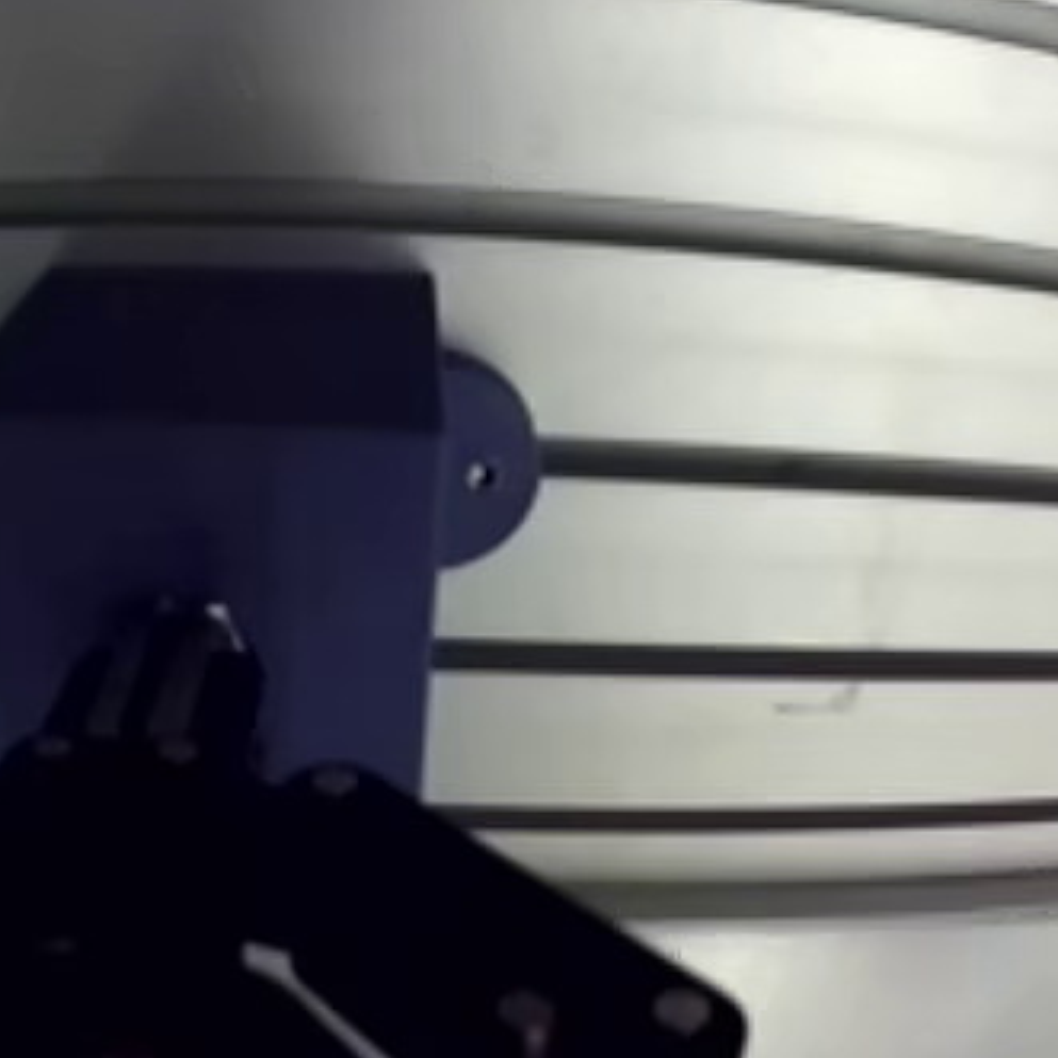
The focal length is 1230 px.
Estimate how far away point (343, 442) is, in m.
0.17
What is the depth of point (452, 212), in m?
0.23
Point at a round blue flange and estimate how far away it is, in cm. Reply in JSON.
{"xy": [493, 461], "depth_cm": 23.7}
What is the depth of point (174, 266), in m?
0.23
